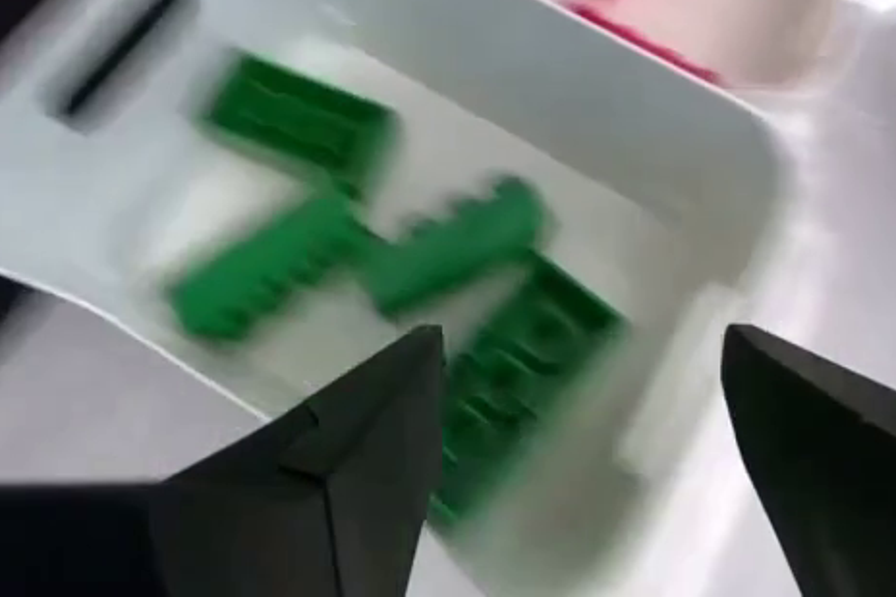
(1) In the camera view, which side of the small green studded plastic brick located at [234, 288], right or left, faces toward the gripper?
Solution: right
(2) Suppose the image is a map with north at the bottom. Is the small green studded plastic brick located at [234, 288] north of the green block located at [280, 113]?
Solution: yes
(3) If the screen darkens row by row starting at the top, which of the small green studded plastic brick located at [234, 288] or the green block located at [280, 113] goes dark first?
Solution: the green block
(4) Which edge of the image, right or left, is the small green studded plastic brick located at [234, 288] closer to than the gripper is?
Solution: left
